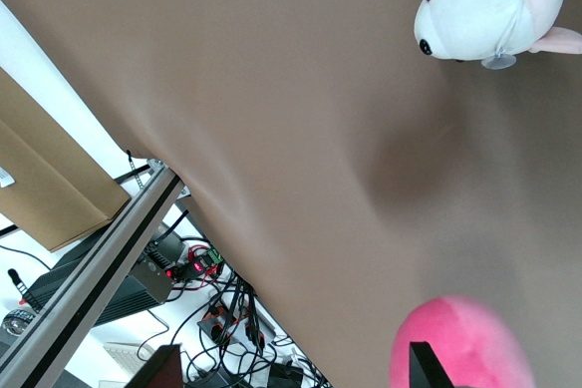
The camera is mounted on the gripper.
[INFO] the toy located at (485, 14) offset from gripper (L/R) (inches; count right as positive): 5.4
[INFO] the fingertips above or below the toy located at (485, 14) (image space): below
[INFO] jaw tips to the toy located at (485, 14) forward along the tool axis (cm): 14.8
